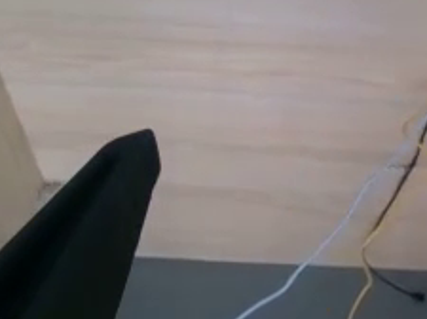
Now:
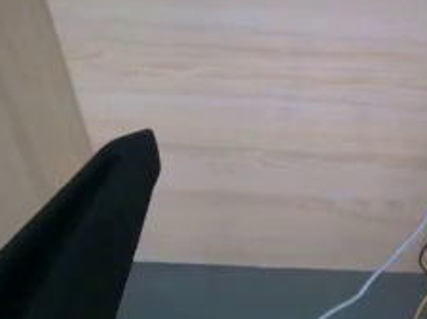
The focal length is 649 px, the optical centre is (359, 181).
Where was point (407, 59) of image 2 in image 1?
[329, 52]
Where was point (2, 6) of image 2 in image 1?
out of view
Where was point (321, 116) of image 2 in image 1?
[250, 109]
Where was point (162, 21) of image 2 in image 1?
[82, 12]
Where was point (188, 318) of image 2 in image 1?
[129, 310]
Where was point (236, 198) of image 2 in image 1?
[174, 191]
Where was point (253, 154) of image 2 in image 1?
[186, 147]
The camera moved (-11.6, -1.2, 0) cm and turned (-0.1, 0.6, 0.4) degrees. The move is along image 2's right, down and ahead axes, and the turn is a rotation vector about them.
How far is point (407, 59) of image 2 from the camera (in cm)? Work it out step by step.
Same point in image 1: (329, 52)
Lens distortion: small
Corrected for the turn = (329, 52) rotated by (0.1, -0.6, -0.4) degrees = (321, 51)
Disparity in x = 321 - 407 = -86 px
Pixels from centre = 321 - 359 = -38 px
Depth = (focal length * move right - pixels from centre * move ahead) / disparity = (649 * (-11.6) - (-38) * 0) / (-86) = (-7528.4 - 0) / (-86) = -7528.4 / (-86) = 87.5 cm
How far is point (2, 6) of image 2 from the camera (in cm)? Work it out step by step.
Same point in image 1: out of view, so can't triangulate
Depth by eye ~ 72.7 cm
